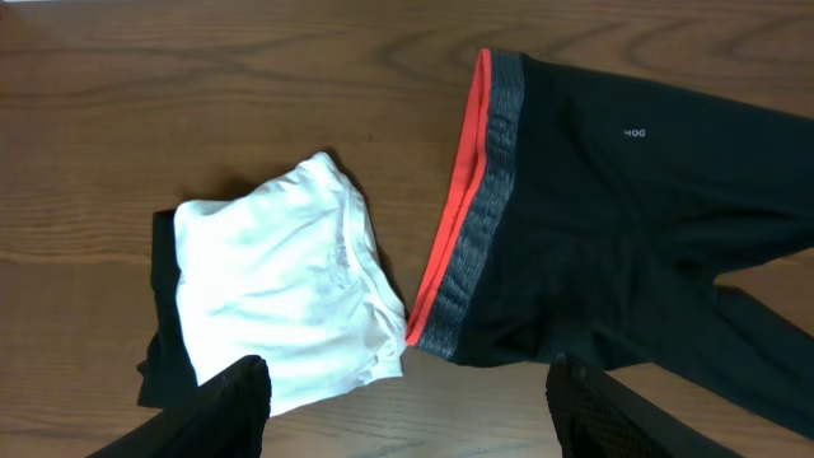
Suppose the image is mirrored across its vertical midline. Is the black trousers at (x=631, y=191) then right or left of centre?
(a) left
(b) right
a
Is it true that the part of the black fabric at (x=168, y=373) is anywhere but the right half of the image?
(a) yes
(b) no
a
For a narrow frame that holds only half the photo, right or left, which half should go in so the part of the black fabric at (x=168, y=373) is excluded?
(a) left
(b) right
b
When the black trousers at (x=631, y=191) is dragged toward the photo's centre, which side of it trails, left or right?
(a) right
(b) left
a
